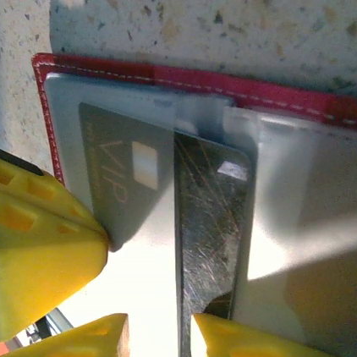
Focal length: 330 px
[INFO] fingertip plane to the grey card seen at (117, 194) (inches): 0.9
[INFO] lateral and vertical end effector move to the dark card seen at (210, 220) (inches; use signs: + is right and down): 0.4, -1.4
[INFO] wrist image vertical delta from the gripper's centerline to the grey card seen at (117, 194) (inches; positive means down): -1.2
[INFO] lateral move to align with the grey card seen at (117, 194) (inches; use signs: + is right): -0.5
